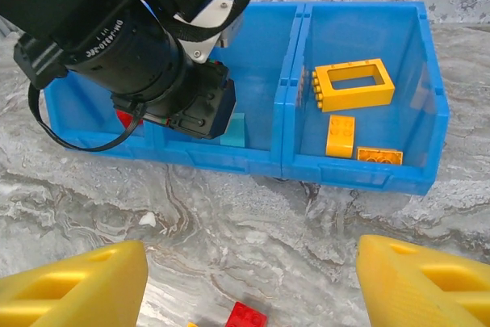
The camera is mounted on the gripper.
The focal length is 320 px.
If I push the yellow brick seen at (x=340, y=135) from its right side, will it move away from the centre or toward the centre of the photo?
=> Toward the centre.
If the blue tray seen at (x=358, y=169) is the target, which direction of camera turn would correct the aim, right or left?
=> Right.
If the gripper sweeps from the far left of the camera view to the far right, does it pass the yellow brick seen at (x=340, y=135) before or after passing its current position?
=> After.
